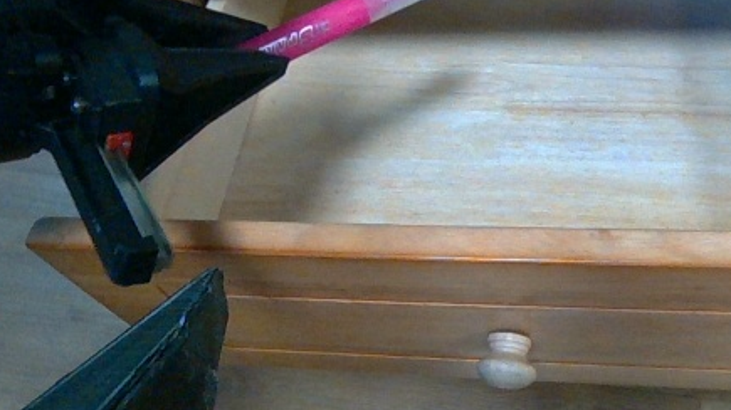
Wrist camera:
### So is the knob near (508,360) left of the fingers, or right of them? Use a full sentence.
In the photo, the knob near (508,360) is found to the right of the gripper.

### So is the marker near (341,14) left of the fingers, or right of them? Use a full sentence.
In the photo, the marker near (341,14) is found to the left of the gripper.

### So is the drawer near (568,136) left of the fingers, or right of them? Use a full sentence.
In the photo, the drawer near (568,136) is found to the right of the gripper.

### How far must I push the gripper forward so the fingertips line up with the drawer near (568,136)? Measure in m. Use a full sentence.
The fingertips would draw even with the drawer near (568,136) after a forward move of 0.258 metres.

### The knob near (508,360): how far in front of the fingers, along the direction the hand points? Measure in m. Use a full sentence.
The gripper's remaining advance to be level with the knob near (508,360) is 0.113 metres.

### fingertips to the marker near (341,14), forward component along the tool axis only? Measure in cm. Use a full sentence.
The approach depth from the fingertips to the marker near (341,14) is about 20.7 centimetres.

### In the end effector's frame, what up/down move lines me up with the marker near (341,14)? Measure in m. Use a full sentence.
The up/down move of the end effector in its own frame that lines it up with the marker near (341,14) is 0.032 metres down.

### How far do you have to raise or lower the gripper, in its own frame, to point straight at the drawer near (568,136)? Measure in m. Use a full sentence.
The up/down move of the end effector in its own frame that lines it up with the drawer near (568,136) is 0.124 metres down.

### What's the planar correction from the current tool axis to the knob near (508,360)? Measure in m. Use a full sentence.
Aligning the claw with the knob near (508,360) in the tool frame takes 0.022 metres right and 0.145 metres down.

